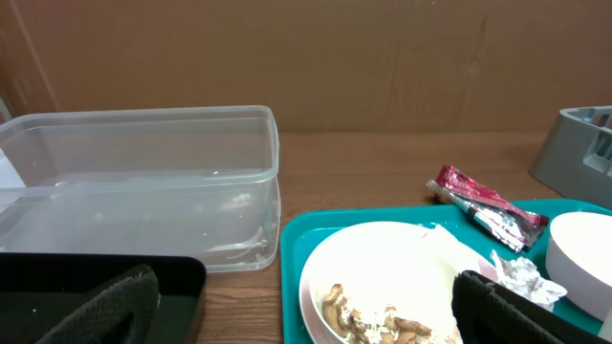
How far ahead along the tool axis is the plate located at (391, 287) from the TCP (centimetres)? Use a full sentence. Ignoring sideways offset, the plate located at (391, 287) is ahead of the fingertips along the gripper's axis by 13.2 centimetres.
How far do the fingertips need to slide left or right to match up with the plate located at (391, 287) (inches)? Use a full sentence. The lateral move that lines the hand up with the plate located at (391, 287) is 3.0 inches to the right.
